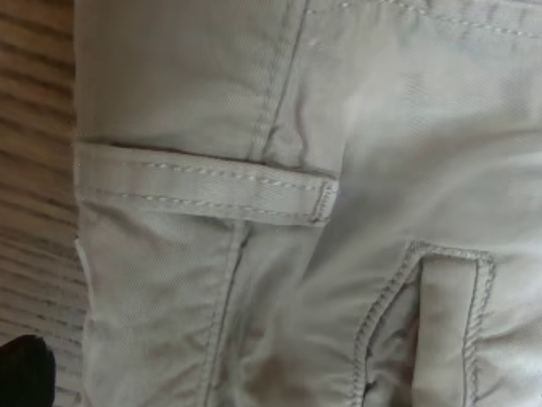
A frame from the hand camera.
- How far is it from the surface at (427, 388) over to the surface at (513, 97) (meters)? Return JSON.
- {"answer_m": 0.082}
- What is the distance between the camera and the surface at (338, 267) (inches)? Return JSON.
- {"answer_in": 5.3}
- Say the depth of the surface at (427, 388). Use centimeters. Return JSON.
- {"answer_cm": 14.4}
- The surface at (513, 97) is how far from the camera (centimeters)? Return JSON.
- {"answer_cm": 12.5}
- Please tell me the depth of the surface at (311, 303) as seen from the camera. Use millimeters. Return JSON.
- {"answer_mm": 137}
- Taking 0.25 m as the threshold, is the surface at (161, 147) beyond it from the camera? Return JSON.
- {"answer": false}
